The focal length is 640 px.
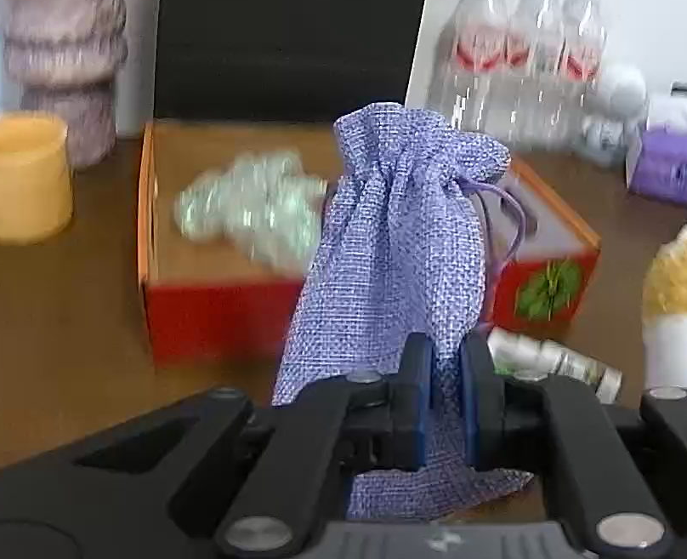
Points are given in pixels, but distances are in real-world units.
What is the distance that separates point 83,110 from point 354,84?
27.2 centimetres

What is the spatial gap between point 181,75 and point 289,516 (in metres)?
0.552

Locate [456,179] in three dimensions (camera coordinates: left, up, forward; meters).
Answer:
(-0.032, 0.028, 0.176)

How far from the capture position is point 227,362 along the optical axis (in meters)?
0.415

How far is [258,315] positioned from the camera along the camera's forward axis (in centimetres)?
39.4

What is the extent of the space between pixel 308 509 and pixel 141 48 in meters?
0.669

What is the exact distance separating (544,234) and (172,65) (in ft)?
1.204

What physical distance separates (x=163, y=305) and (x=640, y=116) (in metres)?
0.662

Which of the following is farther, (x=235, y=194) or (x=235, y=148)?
(x=235, y=148)

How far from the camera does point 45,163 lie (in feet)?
1.547

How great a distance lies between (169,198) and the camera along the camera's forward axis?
0.569 meters

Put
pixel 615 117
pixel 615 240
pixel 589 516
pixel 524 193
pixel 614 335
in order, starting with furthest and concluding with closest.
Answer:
1. pixel 615 117
2. pixel 615 240
3. pixel 524 193
4. pixel 614 335
5. pixel 589 516

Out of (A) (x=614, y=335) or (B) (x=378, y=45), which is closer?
(A) (x=614, y=335)

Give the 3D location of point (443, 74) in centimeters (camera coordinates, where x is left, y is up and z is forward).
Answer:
(-11.6, 24.2, 72.0)

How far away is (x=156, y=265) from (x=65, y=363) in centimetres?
11.2

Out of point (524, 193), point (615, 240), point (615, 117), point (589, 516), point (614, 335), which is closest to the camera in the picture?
point (589, 516)

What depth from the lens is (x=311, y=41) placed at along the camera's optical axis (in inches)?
22.27

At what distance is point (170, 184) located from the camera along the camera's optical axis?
0.566m

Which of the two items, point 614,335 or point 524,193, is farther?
point 524,193

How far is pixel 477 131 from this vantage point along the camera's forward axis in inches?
31.30

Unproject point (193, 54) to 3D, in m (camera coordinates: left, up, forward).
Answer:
(0.143, 0.200, 0.548)

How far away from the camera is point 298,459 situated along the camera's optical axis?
7.9 cm

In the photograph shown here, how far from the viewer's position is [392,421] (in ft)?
0.328
